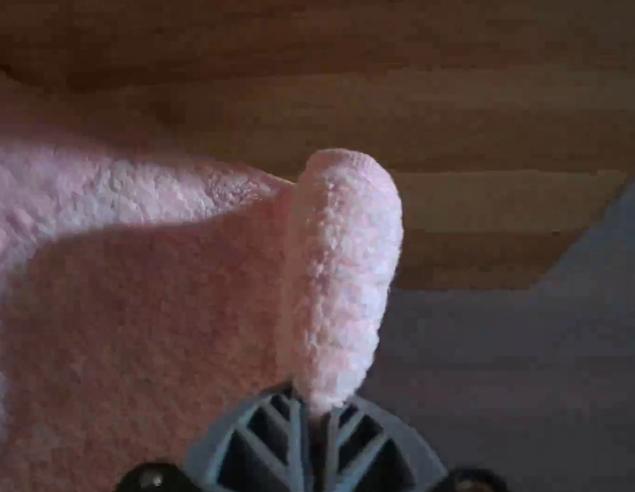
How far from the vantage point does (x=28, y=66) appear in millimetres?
174

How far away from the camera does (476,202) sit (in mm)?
263

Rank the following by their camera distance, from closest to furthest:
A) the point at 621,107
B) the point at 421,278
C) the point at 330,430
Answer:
the point at 330,430 < the point at 621,107 < the point at 421,278

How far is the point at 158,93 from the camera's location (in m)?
0.191

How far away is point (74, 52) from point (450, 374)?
0.896 m

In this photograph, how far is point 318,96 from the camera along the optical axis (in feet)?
0.631

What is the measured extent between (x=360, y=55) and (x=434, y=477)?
0.484ft

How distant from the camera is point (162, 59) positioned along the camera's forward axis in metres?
0.174

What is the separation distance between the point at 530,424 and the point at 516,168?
811mm

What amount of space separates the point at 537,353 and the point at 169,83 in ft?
3.111

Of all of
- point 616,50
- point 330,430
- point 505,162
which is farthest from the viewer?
point 505,162

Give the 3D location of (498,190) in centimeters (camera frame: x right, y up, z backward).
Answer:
(10.1, 3.1, -25.0)

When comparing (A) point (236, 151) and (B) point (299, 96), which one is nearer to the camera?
(B) point (299, 96)

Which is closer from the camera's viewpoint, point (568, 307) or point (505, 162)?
point (505, 162)

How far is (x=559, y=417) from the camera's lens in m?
0.864

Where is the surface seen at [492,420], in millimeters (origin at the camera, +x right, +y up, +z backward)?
(349, -344, -870)

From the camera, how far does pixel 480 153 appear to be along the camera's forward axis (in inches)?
8.76

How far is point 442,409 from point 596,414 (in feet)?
1.055

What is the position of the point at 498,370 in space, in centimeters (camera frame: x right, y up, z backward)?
(37.3, -25.4, -91.1)

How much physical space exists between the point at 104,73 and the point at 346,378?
0.512 ft

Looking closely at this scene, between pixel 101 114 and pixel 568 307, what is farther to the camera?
pixel 568 307

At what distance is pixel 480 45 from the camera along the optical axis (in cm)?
16.4

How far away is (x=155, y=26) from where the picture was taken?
160 mm
